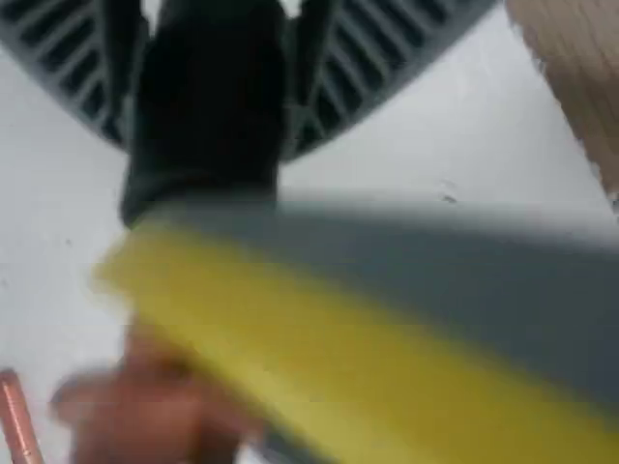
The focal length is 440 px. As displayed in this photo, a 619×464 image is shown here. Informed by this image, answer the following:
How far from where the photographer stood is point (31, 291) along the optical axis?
0.252 m

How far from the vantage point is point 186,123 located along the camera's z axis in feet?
0.236

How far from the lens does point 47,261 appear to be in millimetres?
262

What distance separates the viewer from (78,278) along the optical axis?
257 millimetres

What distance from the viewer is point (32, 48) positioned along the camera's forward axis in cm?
6.6

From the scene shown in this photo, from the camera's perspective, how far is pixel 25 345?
238 millimetres

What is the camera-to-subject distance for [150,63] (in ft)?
0.262

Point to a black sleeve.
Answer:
(208, 127)

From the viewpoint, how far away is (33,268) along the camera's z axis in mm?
259

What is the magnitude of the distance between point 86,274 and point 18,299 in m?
0.038

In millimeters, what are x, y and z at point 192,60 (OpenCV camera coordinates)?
(-19, -29, 78)

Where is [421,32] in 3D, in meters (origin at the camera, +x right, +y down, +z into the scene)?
(0.017, -0.028, 0.064)
